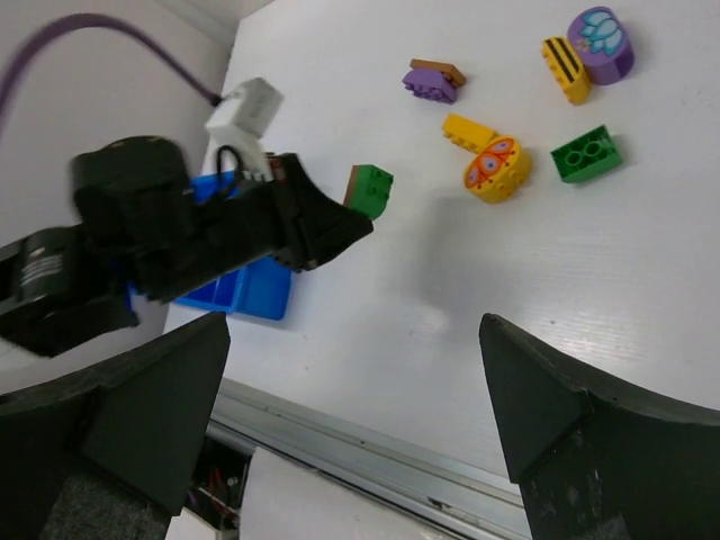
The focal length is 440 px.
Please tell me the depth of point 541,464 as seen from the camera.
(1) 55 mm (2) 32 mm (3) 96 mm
(3) 96 mm
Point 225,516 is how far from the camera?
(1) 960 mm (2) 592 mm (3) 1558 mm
(2) 592 mm
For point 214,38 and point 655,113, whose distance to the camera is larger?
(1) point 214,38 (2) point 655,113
(1) point 214,38
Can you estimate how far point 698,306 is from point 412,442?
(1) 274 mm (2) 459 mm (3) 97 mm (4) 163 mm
(1) 274 mm
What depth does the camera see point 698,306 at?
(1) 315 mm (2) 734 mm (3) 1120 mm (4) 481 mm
(1) 315 mm
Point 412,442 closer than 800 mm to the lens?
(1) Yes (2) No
(1) Yes
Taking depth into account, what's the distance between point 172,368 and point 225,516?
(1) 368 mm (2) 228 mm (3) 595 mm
(3) 595 mm
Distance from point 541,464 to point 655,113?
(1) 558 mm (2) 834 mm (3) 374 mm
(3) 374 mm
